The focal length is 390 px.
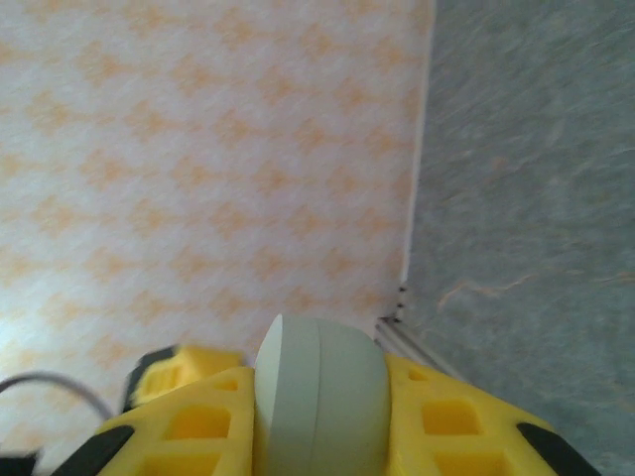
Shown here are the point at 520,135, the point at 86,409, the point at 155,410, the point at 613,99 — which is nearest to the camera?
the point at 155,410

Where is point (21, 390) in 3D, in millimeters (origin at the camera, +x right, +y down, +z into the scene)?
(-459, 238, 588)

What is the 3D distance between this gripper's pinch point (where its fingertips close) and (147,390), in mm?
140

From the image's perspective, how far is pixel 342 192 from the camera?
67.0cm

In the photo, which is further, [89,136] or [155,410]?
[89,136]

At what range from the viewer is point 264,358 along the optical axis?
0.255ft

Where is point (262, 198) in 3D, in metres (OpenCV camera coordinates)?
(-0.096, -0.059, 0.632)

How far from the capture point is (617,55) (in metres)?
0.311

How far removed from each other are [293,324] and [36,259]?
62.7 cm

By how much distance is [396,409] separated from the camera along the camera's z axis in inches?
2.70

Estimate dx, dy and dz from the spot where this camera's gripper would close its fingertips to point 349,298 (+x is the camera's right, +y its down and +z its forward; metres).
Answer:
(0.052, 0.083, 0.622)

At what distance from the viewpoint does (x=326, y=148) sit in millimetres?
646

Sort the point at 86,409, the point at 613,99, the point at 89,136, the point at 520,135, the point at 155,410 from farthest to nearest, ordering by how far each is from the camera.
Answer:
the point at 86,409, the point at 89,136, the point at 520,135, the point at 613,99, the point at 155,410

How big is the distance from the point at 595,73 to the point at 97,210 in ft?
2.032

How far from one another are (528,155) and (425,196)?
0.197m

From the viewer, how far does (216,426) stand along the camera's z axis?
71mm

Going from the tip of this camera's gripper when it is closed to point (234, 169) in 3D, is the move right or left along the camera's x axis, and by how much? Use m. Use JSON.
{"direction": "left", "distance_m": 0.137}

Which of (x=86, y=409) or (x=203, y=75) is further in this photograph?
(x=86, y=409)

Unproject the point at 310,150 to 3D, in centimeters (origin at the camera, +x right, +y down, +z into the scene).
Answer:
(-1.9, -13.9, 63.9)

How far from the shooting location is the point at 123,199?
22.55 inches

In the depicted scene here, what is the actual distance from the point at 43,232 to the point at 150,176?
169 millimetres

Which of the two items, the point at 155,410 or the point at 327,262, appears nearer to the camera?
the point at 155,410

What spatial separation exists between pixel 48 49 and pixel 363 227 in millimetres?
529

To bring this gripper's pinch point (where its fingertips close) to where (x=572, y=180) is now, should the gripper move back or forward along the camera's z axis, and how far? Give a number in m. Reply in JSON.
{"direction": "forward", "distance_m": 0.254}

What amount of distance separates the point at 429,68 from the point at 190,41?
13.80 inches

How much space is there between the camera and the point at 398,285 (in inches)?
29.05

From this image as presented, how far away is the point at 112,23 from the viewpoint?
20.64 inches
